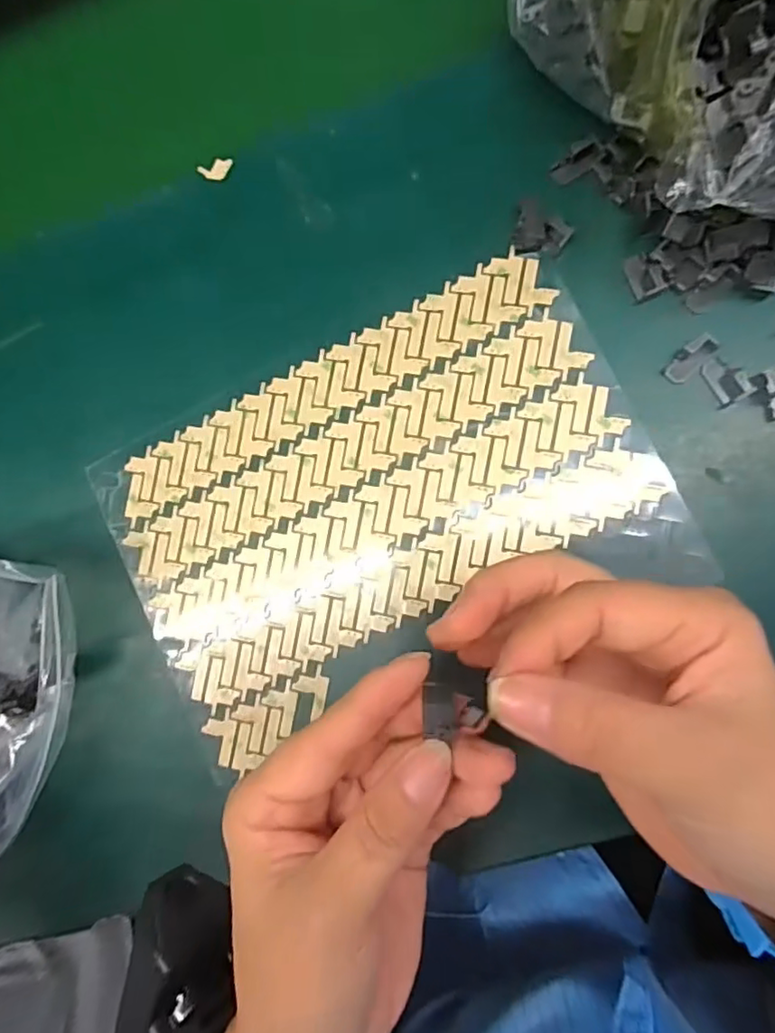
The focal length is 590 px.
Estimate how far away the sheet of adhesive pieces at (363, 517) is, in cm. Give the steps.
Opposite edges: (151, 633), (631, 413)
Actual size: about 24.7 cm
Size in the image = sqrt((631 - 151)^2 + (633 - 413)^2) = 528 px
Distance from the camera = focal length * actual size / size in the image = 590 * 24.7 / 528 = 27.6 cm
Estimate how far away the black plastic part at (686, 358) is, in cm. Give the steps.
Opposite edges: (711, 335), (668, 382)
Actual size: about 2.7 cm
Size in the image = sqrt((711 - 668)^2 + (382 - 335)^2) = 64 px
Distance from the camera = focal length * actual size / size in the image = 590 * 2.7 / 64 = 24.9 cm
